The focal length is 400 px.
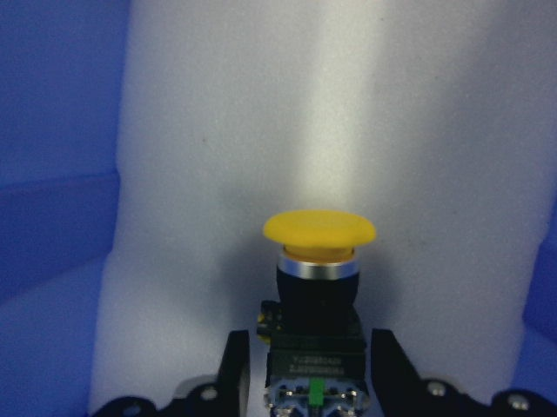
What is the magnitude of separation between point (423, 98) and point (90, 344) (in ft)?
0.55

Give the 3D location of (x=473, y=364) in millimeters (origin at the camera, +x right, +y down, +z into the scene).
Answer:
(81, 65, 169)

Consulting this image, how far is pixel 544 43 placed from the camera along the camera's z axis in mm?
152

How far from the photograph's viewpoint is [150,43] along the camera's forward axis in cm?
15.6

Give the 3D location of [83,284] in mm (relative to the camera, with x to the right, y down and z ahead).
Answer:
(-74, 29, 153)

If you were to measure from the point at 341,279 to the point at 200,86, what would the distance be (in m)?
0.09

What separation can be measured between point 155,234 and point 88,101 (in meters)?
0.06

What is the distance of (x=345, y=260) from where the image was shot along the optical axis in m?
0.14

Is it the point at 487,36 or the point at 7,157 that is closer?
the point at 7,157

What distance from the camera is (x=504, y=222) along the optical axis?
0.528 ft

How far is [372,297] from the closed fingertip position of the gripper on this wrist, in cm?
3.4

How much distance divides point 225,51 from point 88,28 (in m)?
0.05

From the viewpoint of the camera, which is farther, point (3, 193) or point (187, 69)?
point (187, 69)

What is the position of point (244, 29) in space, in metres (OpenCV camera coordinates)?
(-0.014, -0.069, 0.155)

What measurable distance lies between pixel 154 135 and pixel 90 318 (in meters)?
0.08

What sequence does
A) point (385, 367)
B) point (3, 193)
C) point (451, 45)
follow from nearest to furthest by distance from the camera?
1. point (3, 193)
2. point (385, 367)
3. point (451, 45)

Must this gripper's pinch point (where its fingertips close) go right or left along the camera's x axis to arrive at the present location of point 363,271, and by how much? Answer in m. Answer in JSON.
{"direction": "right", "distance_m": 0.022}

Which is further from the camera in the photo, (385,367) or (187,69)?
(187,69)

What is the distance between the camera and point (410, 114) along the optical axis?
0.516ft

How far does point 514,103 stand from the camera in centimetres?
15.5

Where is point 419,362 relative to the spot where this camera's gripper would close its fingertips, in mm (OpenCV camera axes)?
(47, 7, 10)

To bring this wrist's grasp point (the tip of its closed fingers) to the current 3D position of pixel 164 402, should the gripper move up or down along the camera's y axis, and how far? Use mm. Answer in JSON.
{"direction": "down", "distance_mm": 26}

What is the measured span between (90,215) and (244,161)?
60 millimetres

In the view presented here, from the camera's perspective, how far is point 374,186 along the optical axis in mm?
161

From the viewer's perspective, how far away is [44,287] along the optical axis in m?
0.13

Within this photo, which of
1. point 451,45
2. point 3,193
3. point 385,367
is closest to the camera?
point 3,193

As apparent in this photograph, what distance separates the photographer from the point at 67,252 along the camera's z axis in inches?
5.25
